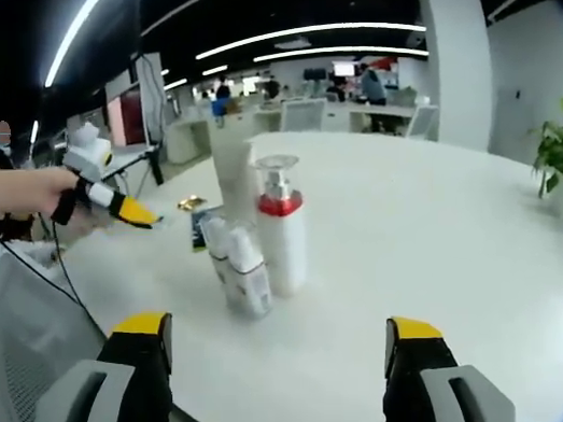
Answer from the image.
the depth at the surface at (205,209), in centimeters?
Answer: 49.8 centimeters
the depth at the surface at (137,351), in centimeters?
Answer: 6.1 centimeters
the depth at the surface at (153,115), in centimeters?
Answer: 62.6 centimeters
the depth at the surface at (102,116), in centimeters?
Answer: 322.5 centimeters
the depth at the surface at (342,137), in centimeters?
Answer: 99.5 centimeters
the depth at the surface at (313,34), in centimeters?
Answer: 399.8 centimeters
